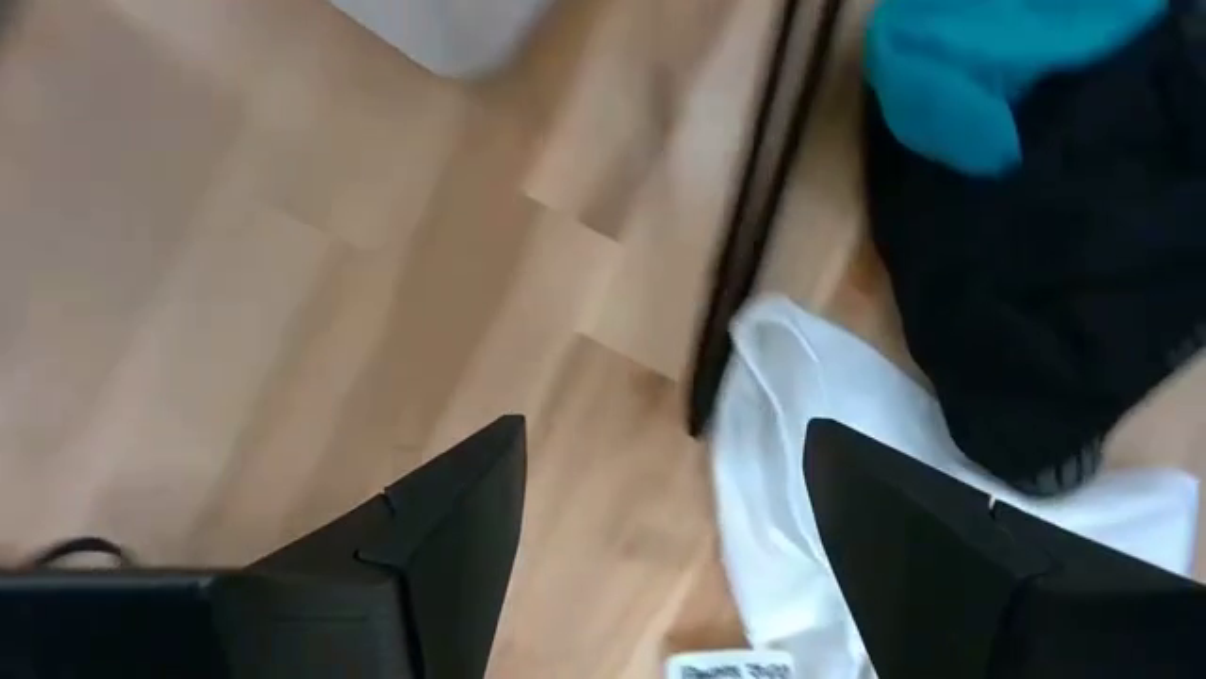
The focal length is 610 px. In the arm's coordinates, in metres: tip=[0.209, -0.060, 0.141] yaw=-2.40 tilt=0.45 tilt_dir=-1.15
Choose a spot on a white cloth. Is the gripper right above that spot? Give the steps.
White cloth: at (805, 374)
Going straight down, the gripper lands at: (583, 420)
Offset right in the image ≈ 0.086 m
Offset up in the image ≈ 0.018 m
Image right, in the arm's axes = (cos(yaw), sin(yaw)) = (cos(-2.40), sin(-2.40)) = (-0.737, -0.675)
Image up, in the arm's axes = (-sin(yaw), cos(yaw)) = (0.675, -0.737)
Move = offset right × image right + offset up × image up = 0.086 × (-0.737, -0.675) + 0.018 × (0.675, -0.737) = (-0.051, -0.071) m
Goal = tip + move = (0.209, -0.060) + (-0.051, -0.071) = (0.158, -0.131) m
Length of the move = √((-0.051)² + (-0.071)²) = 0.087 m
Lined up (within 0.02 m)? 0.087 ≥ 0.02, so no
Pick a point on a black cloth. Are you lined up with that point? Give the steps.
Black cloth: at (1044, 261)
Going straight down, the gripper lands at: (583, 420)
Offset right in the image ≈ 0.156 m
Offset up in the image ≈ 0.056 m
Image right, in the arm's axes = (cos(yaw), sin(yaw)) = (cos(-2.40), sin(-2.40)) = (-0.737, -0.675)
Image up, in the arm's axes = (-sin(yaw), cos(yaw)) = (0.675, -0.737)
Move = offset right × image right + offset up × image up = 0.156 × (-0.737, -0.675) + 0.056 × (0.675, -0.737) = (-0.077, -0.147) m
Goal = tip + move = (0.209, -0.060) + (-0.077, -0.147) = (0.132, -0.207) m
Length of the move = √((-0.077)² + (-0.147)²) = 0.166 m
Lined up (within 0.02 m)? 0.166 ≥ 0.02, so no
